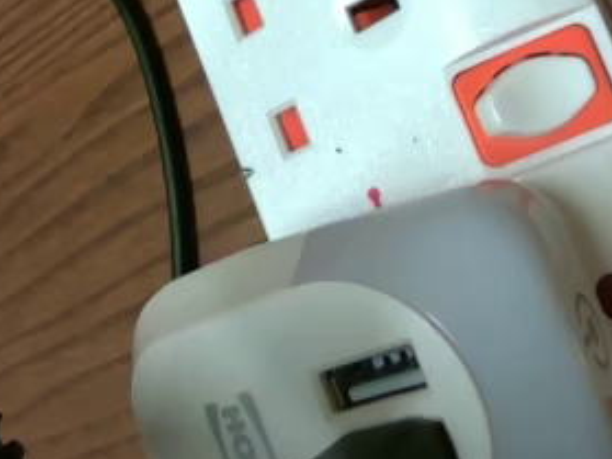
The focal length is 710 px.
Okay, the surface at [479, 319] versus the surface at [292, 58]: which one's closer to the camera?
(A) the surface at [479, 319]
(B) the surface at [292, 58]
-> A
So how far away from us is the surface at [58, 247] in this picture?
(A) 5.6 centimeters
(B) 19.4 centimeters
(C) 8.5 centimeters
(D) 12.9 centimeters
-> B
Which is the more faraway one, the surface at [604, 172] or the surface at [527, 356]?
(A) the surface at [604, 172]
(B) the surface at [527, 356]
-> A
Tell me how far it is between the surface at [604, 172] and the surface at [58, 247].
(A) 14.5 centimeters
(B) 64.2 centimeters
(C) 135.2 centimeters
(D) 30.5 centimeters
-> A
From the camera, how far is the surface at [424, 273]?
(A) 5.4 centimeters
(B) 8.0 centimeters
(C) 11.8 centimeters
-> B
